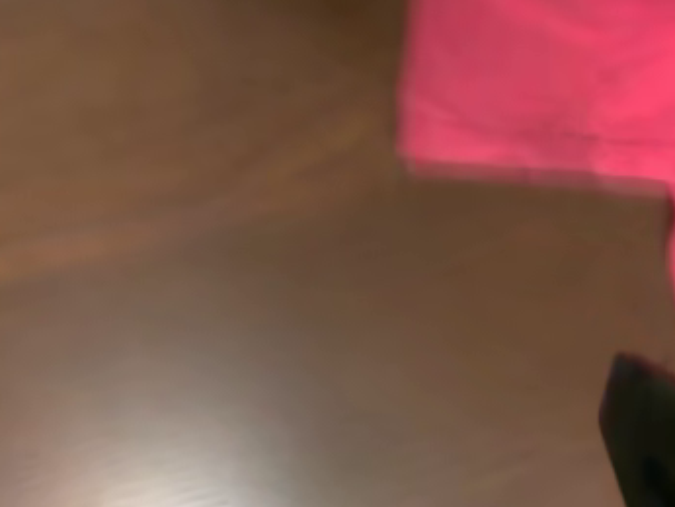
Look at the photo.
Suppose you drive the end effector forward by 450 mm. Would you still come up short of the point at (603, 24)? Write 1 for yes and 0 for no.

0

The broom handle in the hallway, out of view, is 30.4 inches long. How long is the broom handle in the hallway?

30.4 inches

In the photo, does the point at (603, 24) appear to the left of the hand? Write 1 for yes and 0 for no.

0

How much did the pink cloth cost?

Can't tell from the photo.

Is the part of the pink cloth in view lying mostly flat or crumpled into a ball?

It is lying mostly flat.

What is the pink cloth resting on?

A brown, wood-like surface.

